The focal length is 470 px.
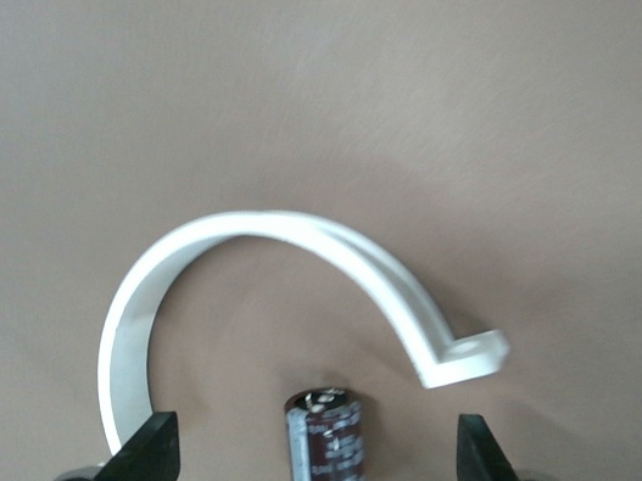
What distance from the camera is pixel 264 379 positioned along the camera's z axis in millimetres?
213

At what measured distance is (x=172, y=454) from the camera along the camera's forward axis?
146 mm

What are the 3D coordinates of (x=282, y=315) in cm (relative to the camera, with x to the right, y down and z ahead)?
(-1.7, 3.3, 20.7)

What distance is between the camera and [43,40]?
245 mm

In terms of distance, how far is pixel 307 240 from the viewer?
17.4 cm

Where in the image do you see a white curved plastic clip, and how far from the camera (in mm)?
(258, 224), 184 mm

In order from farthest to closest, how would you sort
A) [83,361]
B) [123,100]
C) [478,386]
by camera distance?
[83,361] > [123,100] > [478,386]

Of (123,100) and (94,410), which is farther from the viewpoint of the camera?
(94,410)

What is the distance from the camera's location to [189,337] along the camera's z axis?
22.7 centimetres

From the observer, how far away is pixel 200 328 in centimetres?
22.4

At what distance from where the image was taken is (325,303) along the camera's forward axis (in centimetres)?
19.8

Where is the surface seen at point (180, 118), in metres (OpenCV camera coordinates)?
(-0.063, -0.054, 0.218)

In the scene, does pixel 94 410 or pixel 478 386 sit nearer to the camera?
pixel 478 386

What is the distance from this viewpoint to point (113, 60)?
0.752ft

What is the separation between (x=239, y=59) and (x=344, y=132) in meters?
0.06

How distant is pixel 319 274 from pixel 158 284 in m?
0.08

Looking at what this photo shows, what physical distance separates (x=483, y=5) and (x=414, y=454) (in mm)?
174

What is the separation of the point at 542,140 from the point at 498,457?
106mm
